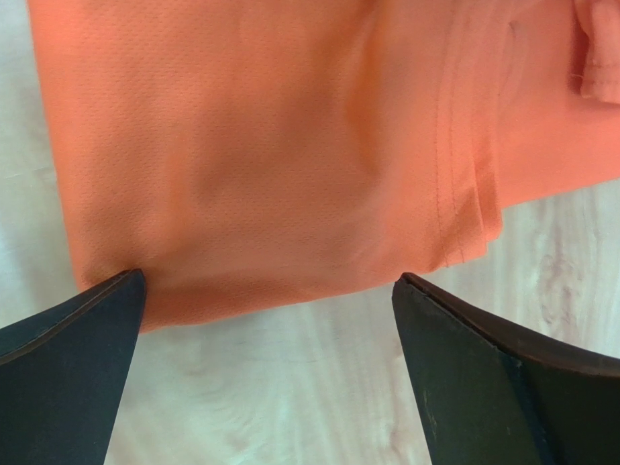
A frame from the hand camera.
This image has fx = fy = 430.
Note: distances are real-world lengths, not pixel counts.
How far is pixel (404, 41) from pixel (402, 374)? About 15.9 cm.
How far is pixel (276, 200) from the orange shirt at (248, 143)? About 2.3 cm.
How far is pixel (514, 359) from pixel (271, 37)? About 11.9 cm.
How far is pixel (264, 346) from pixel (491, 214)? About 12.0 cm.
Out of pixel (491, 214) and the orange shirt at (248, 143), which is closer in? That would be the orange shirt at (248, 143).
What's the distance to pixel (404, 41) from the camera position? About 16.1 cm from the camera.
Would pixel (402, 374) be farther from the viewpoint than pixel (264, 346)? yes
